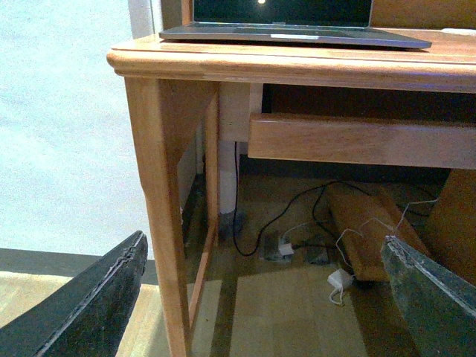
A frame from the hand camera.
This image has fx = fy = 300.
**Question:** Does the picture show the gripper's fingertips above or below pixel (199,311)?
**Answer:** Above.

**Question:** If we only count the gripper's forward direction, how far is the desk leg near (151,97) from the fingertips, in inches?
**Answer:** 9.5in.

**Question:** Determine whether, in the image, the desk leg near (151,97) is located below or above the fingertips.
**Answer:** Above.

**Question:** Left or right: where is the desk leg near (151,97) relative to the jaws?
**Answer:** Left.

